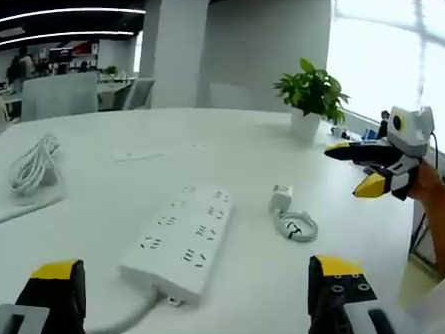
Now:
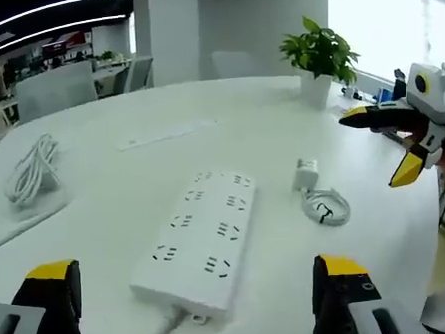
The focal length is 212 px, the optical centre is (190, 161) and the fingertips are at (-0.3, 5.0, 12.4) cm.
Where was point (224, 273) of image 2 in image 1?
[200, 264]
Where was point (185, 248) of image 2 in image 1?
[169, 240]
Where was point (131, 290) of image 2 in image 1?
[118, 269]
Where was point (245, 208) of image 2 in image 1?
[222, 217]
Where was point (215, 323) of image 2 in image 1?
[188, 306]
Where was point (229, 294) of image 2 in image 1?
[203, 282]
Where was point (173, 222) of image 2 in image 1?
[159, 220]
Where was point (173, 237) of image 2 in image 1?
[159, 232]
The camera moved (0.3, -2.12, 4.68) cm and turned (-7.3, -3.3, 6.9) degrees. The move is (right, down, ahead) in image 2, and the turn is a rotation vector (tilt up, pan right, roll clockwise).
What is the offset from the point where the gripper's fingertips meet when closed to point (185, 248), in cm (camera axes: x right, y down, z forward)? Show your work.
Match in image 1: (169, 240)
Lens distortion: small
Corrected for the turn = (169, 240) rotated by (7.3, 3.3, -6.9) degrees = (189, 211)
Parallax in y = 211 - 248 = -37 px
Pixels from centre = 211 - 161 = 50 px
Depth = (focal length × move down - pixels from centre × move ahead) / parallax = (212 × (-2.12) - 50 × 4.68) / (-37) = (-449.44 - 234) / (-37) = -683.44 / (-37) = 18.5 cm
Right of the camera ≈ -0.4 cm
Down from the camera ≈ 8.0 cm
Offset = (right, down, depth) - fingertips = (-0.4, 8.0, 18.5) - (-0.3, 5.0, 12.4) = (-0.1, 3.0, 6.1) cm
Between the fingers? no
